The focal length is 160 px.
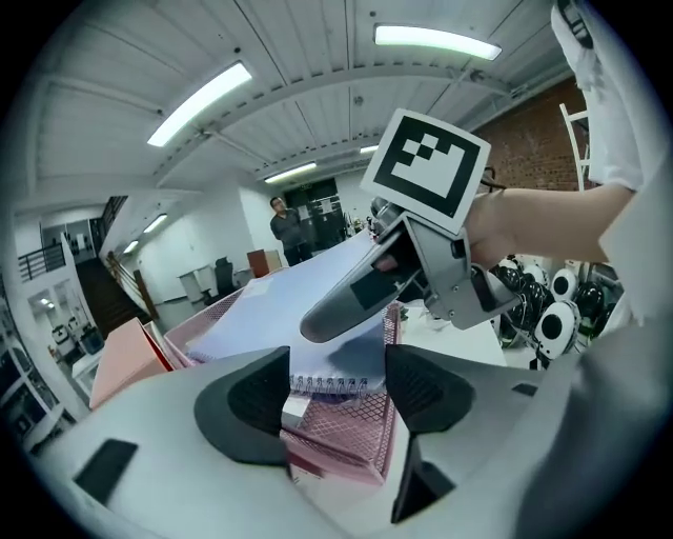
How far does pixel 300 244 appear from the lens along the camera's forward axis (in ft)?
7.927

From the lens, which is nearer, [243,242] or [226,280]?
[226,280]

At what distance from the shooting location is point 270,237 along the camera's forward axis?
150.06 inches

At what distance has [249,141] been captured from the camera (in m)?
2.114

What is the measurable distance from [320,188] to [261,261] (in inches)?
117.22

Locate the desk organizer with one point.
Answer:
(353, 427)

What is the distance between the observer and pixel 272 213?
409.0cm

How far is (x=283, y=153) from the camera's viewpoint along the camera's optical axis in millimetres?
2911

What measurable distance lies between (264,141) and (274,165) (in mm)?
1039

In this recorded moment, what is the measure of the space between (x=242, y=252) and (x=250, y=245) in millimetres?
267

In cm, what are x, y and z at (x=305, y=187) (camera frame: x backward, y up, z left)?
(-464.0, 258.0, 103.3)

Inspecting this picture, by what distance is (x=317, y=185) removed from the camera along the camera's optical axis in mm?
4608

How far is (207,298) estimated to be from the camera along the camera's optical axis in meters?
2.726

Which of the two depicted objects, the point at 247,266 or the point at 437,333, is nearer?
the point at 437,333

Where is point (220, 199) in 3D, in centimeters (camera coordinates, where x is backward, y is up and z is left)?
(-285.5, 154.0, 258.9)

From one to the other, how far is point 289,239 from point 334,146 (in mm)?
2541

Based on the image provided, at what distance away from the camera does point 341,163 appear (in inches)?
150.88

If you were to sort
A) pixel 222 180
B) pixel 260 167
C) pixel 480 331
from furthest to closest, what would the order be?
pixel 260 167, pixel 222 180, pixel 480 331
